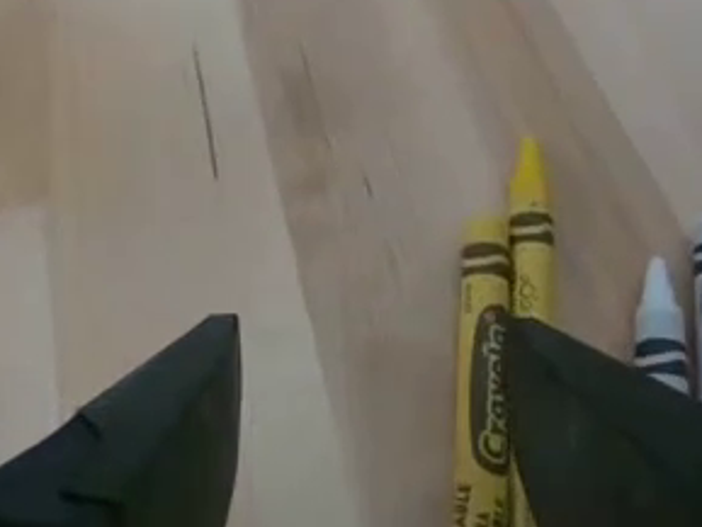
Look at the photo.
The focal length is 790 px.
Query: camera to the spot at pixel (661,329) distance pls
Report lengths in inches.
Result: approx. 5.5 inches
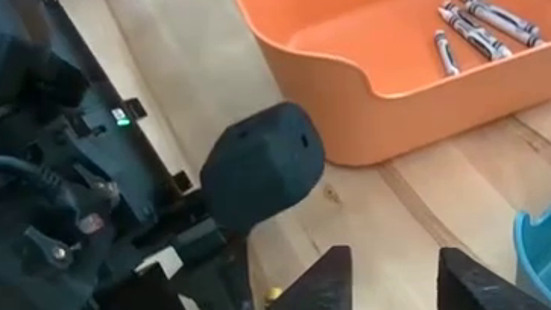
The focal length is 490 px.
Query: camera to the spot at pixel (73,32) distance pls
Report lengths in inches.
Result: approx. 9.1 inches
